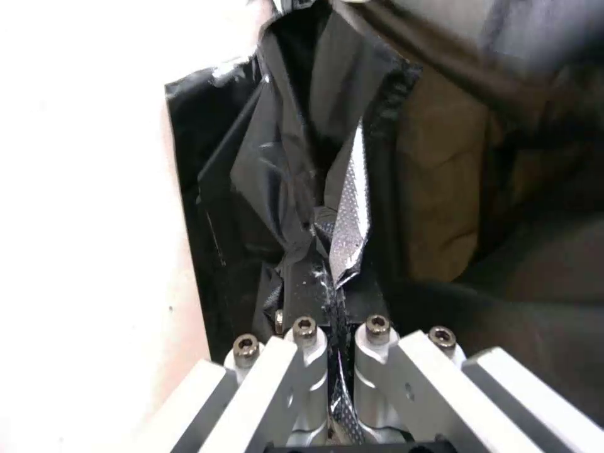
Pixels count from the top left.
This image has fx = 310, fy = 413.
(1) Is pixel column 203, row 310 at less than 64 centimetres from the camera? True or false?
Solution: True
(2) what is distance of pixel column 37, row 378 to the camera
Solution: About 29.6 centimetres
(3) distance camera pixel column 121, row 246
Solution: About 30.8 centimetres
(4) How much distance separates the camera from pixel column 168, row 202?
Solution: About 32.0 centimetres
(5) Is the distance from the camera to pixel column 171, row 357 smaller than the distance from the camera to pixel column 58, row 150? True or false?
Solution: False
(6) Find the distance between pixel column 119, row 319 and the camera.
Solution: About 31.8 centimetres
(7) Say how far pixel column 171, row 357 is from pixel column 168, row 202.
Solution: About 13.3 centimetres
